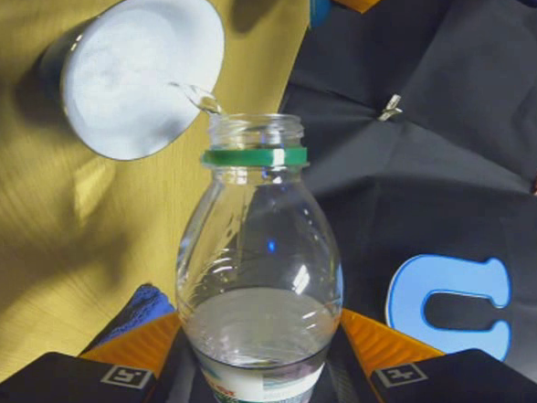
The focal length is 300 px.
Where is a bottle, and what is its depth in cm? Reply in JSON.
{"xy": [260, 278], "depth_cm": 9.5}
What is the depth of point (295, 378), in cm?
10.6
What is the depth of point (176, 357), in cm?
9.8
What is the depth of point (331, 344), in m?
0.114
